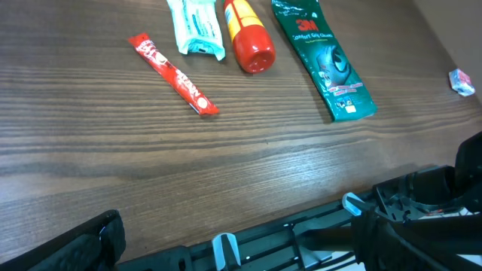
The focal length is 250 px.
Operator: If the jaws kept going straight ahead, would they pass within 4.3 centimetres of the packet seen at (196,25)?
Robot: No.
Operator: If the jaws kept going straight ahead, would they pass within 3.9 centimetres of the red sachet?
Robot: No.
Operator: how far till the fingertips are even with the packet seen at (196,25)
Use centimetres.
Robot: 32.1
Operator: Report the distance the red sachet lies ahead of the fingertips along the gripper's heading. Use centimetres.
Robot: 25.9
